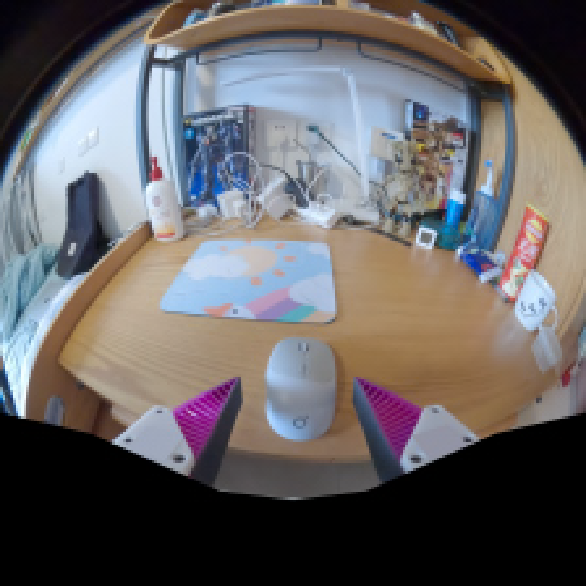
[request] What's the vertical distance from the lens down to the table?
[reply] 214 millimeters
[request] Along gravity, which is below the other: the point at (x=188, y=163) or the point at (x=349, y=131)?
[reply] the point at (x=188, y=163)
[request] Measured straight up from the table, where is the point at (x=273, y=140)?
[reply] 192 millimeters
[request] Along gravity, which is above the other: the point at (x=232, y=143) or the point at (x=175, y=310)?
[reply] the point at (x=232, y=143)
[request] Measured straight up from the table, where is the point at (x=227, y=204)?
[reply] 42 millimeters
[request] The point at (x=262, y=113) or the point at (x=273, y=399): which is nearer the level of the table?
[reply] the point at (x=273, y=399)
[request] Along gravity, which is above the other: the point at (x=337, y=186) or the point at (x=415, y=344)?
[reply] the point at (x=337, y=186)
